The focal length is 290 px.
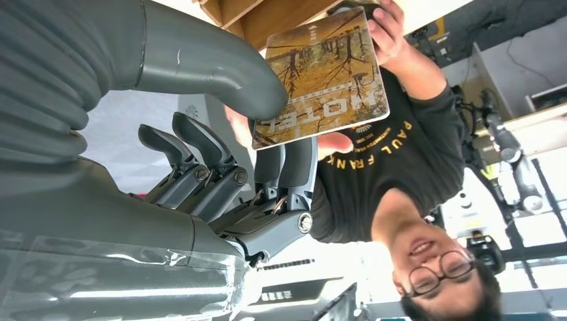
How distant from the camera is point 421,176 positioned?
0.659 m

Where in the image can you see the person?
[388,174]

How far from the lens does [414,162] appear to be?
659mm
